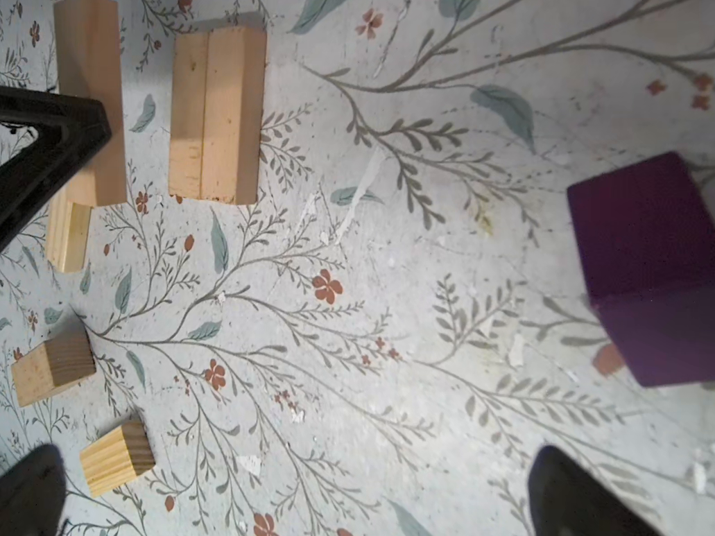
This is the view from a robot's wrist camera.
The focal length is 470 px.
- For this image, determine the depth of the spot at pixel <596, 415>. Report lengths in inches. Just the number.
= 6.3
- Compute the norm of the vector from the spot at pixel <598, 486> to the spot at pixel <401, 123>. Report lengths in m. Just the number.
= 0.123
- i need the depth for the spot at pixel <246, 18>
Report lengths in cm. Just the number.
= 20.3
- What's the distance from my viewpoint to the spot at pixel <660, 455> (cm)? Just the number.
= 15.3
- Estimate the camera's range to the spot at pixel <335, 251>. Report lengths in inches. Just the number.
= 7.8
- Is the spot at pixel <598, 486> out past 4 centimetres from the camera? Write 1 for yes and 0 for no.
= 1
